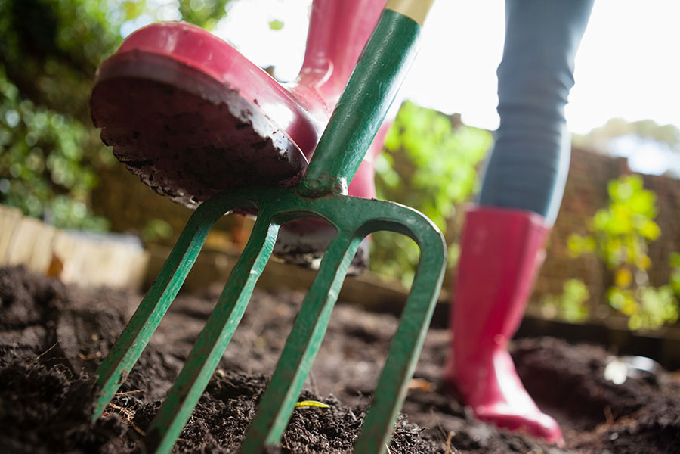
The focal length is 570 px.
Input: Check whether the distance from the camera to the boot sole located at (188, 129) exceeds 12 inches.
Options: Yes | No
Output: Yes
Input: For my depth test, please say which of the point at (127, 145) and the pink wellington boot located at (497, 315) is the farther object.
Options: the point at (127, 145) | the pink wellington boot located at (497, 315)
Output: the pink wellington boot located at (497, 315)
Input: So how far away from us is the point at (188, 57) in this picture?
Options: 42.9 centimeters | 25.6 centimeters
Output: 42.9 centimeters
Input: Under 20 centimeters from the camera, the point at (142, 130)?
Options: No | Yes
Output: No
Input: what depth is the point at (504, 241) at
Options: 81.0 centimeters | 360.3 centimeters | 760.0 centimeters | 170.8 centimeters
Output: 81.0 centimeters
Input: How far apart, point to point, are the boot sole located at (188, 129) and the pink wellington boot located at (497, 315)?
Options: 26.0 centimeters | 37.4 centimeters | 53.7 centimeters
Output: 53.7 centimeters
